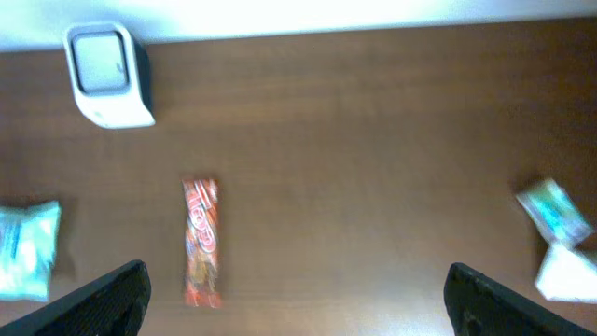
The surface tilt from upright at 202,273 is 90°.
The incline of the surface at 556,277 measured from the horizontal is 35°.
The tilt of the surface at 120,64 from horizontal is 18°.
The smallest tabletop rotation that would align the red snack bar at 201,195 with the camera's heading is 9°.
